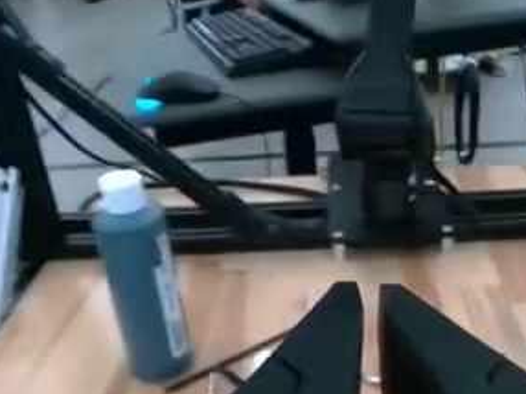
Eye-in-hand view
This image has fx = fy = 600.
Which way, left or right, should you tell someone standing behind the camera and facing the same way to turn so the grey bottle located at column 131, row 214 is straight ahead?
Left

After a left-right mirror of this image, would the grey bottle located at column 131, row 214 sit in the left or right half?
Right

